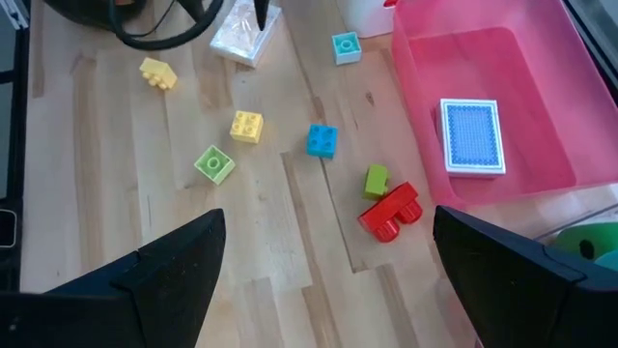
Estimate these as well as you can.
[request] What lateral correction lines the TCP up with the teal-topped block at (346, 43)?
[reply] 3.8 centimeters right
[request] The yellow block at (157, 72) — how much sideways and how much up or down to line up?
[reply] 19.9 centimeters left; 3.3 centimeters up
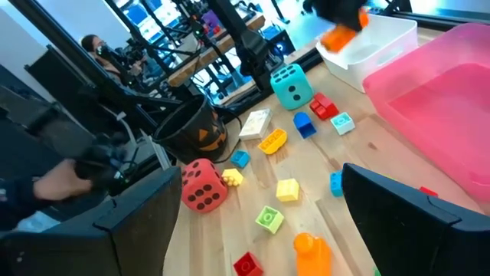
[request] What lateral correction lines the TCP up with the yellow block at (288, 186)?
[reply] 6.4 centimeters right
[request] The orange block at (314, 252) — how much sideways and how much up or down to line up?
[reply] 7.4 centimeters right; 18.1 centimeters down
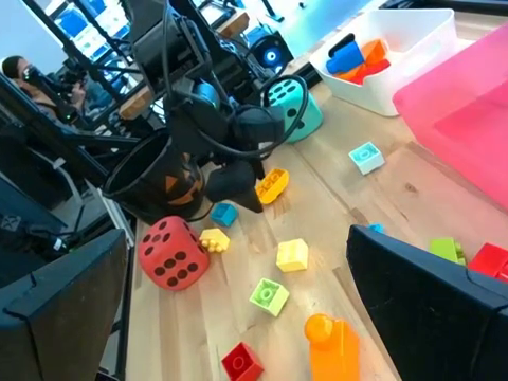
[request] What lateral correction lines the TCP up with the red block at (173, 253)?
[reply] 6.7 centimeters left
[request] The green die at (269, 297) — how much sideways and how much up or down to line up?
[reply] 5.3 centimeters right; 19.9 centimeters down
